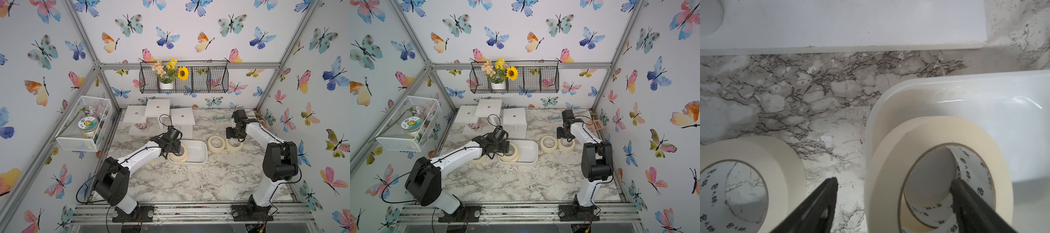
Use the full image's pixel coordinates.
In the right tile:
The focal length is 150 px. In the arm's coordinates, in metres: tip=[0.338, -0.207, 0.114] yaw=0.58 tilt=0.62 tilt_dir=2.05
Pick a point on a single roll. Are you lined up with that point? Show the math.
Single roll: pixel (734, 150)
Spot straight below the gripper: (888, 154)
Offset right in the picture ≈ -0.161 m
Offset up in the picture ≈ 0.012 m
Picture right, in the arm's axes = (cos(yaw), sin(yaw)) = (cos(0.58), sin(0.58)) = (0.836, 0.548)
Picture up, in the arm's axes = (-sin(yaw), cos(yaw)) = (-0.548, 0.836)
Move = offset right · picture right + offset up · picture up = -0.161 · (0.836, 0.548) + 0.012 · (-0.548, 0.836) = (-0.141, -0.078) m
Target = tip + move = (0.338, -0.207) + (-0.141, -0.078) = (0.197, -0.285) m
Length of the move = √((-0.141)² + (-0.078)²) = 0.161 m
Lined up (within 0.02 m)? 0.161 ≥ 0.02, so no
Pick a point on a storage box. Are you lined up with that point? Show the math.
Storage box: pixel (1026, 127)
Spot straight below the gripper: (888, 154)
Offset right in the picture ≈ 0.182 m
Offset up in the picture ≈ 0.031 m
Picture right, in the arm's axes = (cos(yaw), sin(yaw)) = (cos(0.58), sin(0.58)) = (0.836, 0.548)
Picture up, in the arm's axes = (-sin(yaw), cos(yaw)) = (-0.548, 0.836)
Move = offset right · picture right + offset up · picture up = 0.182 · (0.836, 0.548) + 0.031 · (-0.548, 0.836) = (0.135, 0.126) m
Target = tip + move = (0.338, -0.207) + (0.135, 0.126) = (0.473, -0.081) m
Length of the move = √(0.135² + 0.126²) = 0.185 m
Lined up (within 0.02 m)? 0.185 ≥ 0.02, so no
